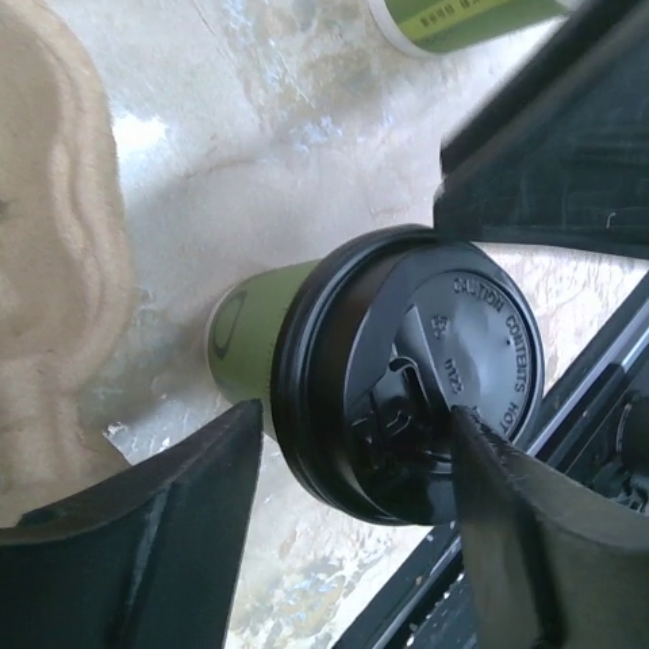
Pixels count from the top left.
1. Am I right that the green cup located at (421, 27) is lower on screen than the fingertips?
no
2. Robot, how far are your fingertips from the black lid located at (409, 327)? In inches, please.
1.2 inches
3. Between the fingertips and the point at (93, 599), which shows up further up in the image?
the fingertips
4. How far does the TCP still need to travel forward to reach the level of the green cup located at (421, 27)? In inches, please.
7.6 inches
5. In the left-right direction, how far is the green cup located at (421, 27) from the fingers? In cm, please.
right 2.8 centimeters
